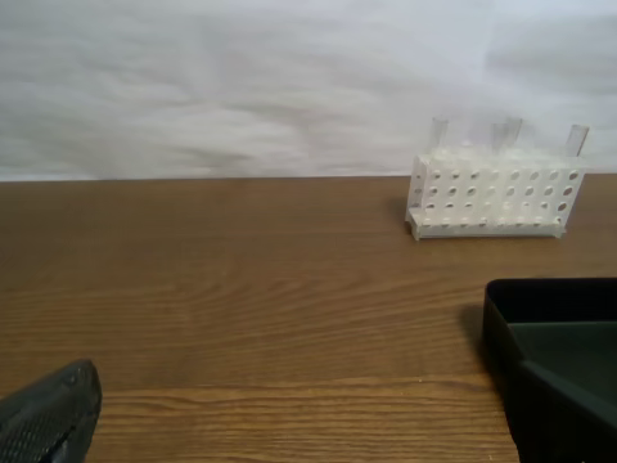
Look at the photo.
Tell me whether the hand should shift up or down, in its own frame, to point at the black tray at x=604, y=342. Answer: Down
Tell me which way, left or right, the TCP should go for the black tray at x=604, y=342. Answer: Right
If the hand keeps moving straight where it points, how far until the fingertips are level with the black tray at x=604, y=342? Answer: Approx. 204mm
